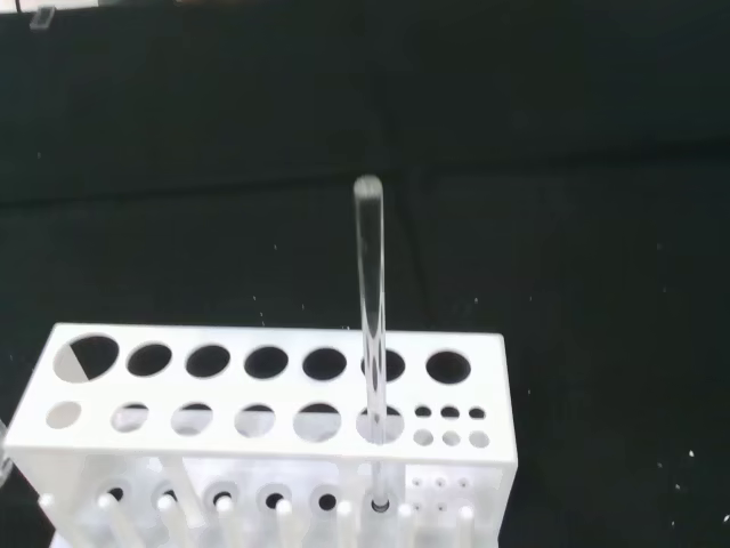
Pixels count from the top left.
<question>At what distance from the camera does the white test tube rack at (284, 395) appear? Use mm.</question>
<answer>325 millimeters</answer>
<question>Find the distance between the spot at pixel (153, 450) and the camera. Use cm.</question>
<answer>30.7 centimeters</answer>
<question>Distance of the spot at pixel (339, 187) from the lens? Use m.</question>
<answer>0.562 meters</answer>
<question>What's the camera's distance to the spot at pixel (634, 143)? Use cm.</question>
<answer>59.6 centimeters</answer>
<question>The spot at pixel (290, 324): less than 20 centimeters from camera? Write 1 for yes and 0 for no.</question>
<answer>0</answer>
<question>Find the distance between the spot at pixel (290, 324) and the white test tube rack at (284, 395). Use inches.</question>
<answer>5.7 inches</answer>
